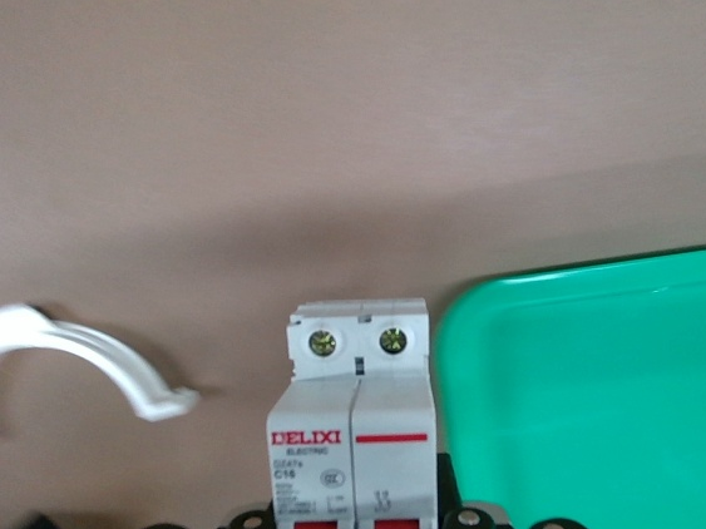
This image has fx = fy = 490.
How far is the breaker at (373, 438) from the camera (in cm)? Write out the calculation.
True size ≈ 3.9 cm
Opposite edges: (268, 446), (436, 434)
Size in pixels = √((436 - 268)² + (446 - 434)²) = 168 px
Depth = focal length × true size / size in pixels = 490 × 3.9 / 168 = 11.4 cm
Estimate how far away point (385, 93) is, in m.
0.23
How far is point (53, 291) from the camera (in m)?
0.26
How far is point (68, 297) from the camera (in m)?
0.26
